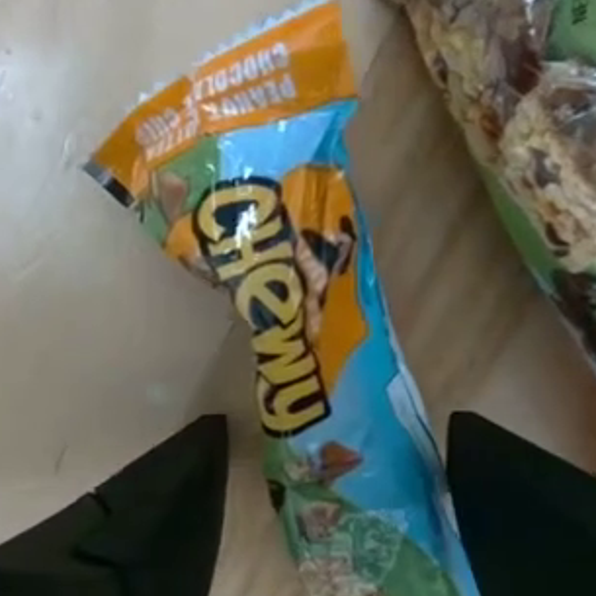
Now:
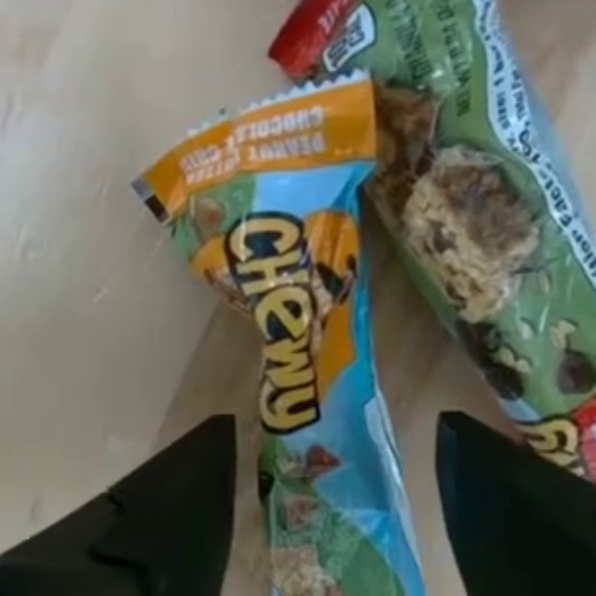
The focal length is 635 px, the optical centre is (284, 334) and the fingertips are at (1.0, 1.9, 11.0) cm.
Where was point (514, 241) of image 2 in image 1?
out of view
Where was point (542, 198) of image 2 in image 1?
out of view
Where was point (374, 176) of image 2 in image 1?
[465, 98]
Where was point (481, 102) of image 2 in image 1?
out of view
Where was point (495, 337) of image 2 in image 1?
out of view
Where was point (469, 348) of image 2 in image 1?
[566, 303]
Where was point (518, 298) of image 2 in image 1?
out of view
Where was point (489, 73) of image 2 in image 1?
out of view
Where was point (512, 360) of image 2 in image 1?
out of view
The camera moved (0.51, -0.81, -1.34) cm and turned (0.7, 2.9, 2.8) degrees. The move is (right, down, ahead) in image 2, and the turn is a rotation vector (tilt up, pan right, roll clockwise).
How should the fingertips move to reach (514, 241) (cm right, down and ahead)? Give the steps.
Match in image 1: out of view, so can't triangulate
Depth ~ 10.7 cm
Right of the camera = (x - centre x) * depth / focal length = (514 - 284) * 10.7 / 635 = 3.9 cm
Down from the camera = (y - centre y) * depth / focal length = (241 - 334) * 10.7 / 635 = -1.6 cm
Offset = (right, down, depth) - fingertips = (3.9, -1.6, 10.7) - (1.0, 1.9, 11.0) = (2.9, -3.5, -0.3) cm
Would the fingertips close on that exact spot? no
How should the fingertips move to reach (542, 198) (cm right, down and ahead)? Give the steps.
Match in image 1: out of view, so can't triangulate
Depth ~ 10.8 cm
Right of the camera = (x - centre x) * depth / focal length = (542 - 284) * 10.8 / 635 = 4.4 cm
Down from the camera = (y - centre y) * depth / focal length = (198 - 334) * 10.8 / 635 = -2.3 cm
Offset = (right, down, depth) - fingertips = (4.4, -2.3, 10.8) - (1.0, 1.9, 11.0) = (3.4, -4.2, -0.2) cm
Would the fingertips close on that exact spot? no
